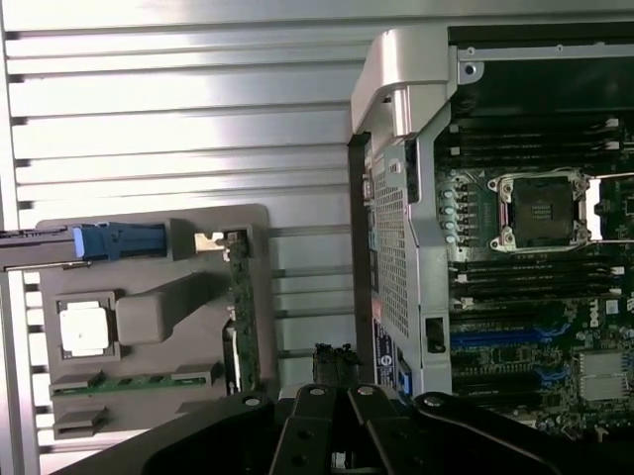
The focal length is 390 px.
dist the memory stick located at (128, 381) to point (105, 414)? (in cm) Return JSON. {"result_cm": 4.6}
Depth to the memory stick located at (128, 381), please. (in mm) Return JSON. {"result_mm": 357}
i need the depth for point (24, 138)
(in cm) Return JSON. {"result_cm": 36.9}
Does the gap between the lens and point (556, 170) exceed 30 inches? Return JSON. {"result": false}
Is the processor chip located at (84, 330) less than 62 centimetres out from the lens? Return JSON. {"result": true}
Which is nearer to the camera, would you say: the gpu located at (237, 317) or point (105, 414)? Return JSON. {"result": "gpu located at (237, 317)"}
